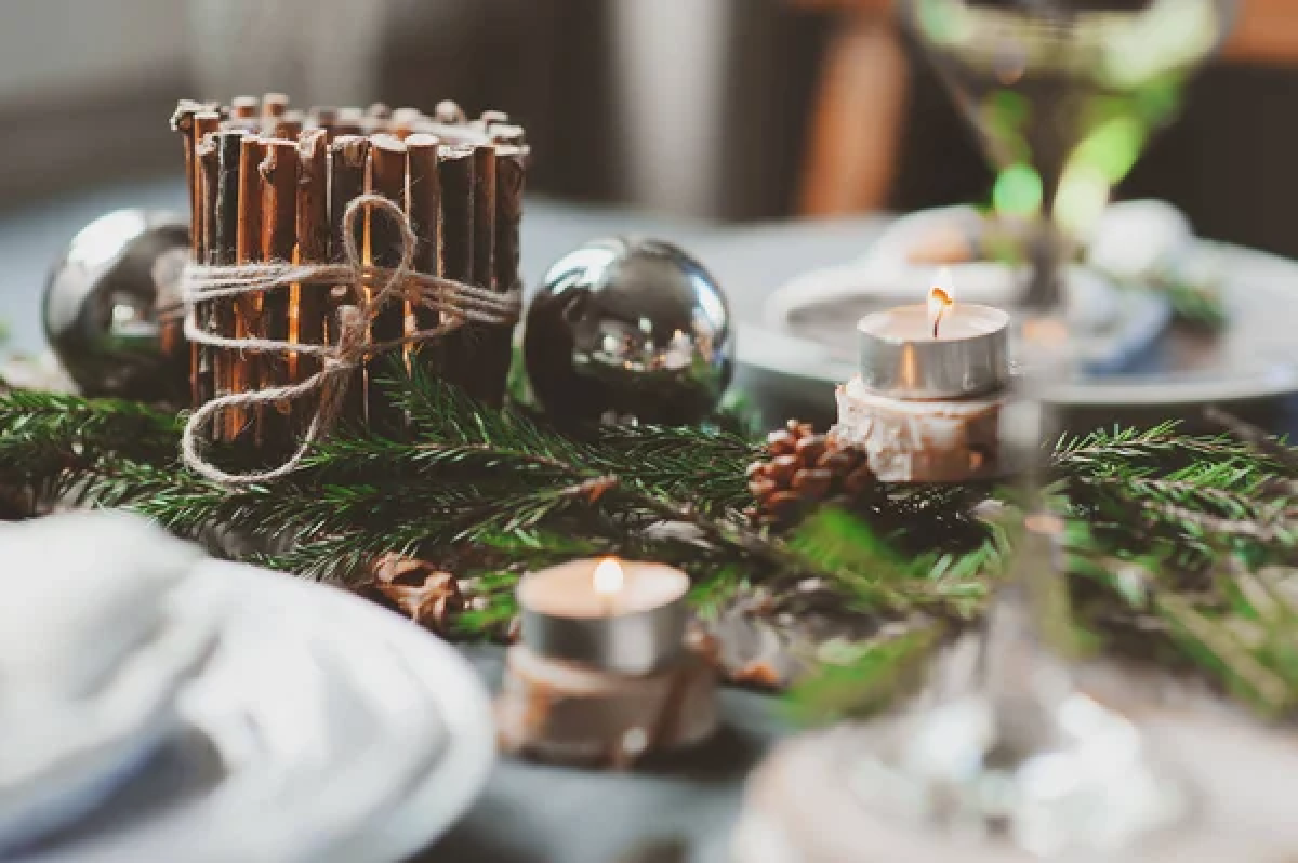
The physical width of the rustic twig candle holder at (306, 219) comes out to 10 centimeters.
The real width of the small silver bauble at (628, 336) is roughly 5 centimeters.
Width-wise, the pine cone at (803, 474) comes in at 3 centimeters.
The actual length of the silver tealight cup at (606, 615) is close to 4 centimeters.
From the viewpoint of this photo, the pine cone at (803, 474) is 59 centimeters away.
